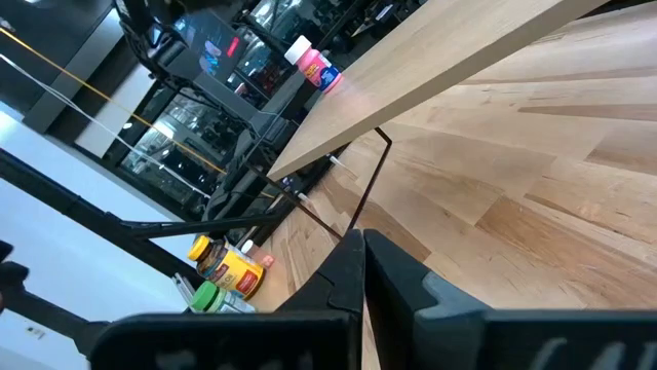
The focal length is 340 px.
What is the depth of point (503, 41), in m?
0.178
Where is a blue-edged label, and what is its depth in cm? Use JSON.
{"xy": [330, 73], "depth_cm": 47.5}
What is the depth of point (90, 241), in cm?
234.8
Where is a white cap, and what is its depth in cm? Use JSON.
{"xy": [302, 44], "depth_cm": 46.8}
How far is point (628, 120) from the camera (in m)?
0.257
